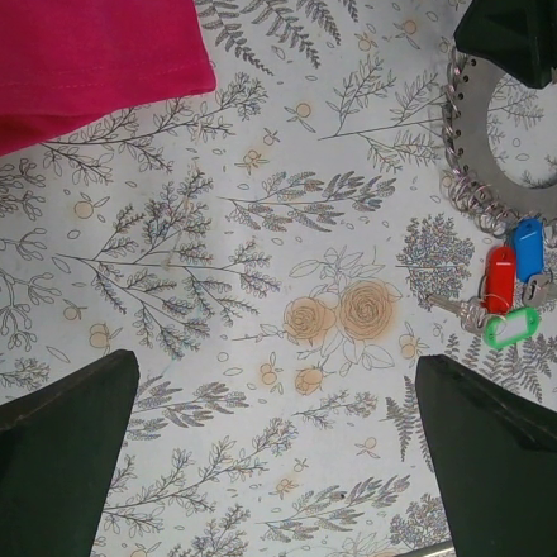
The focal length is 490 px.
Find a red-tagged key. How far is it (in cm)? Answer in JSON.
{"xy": [501, 263], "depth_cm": 33.9}
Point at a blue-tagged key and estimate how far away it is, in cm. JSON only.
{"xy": [527, 238], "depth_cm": 33.9}
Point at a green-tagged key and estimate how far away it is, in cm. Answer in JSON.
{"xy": [506, 329], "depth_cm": 35.2}
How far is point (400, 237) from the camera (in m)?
0.317
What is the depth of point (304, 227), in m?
0.295
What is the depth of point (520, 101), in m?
0.332
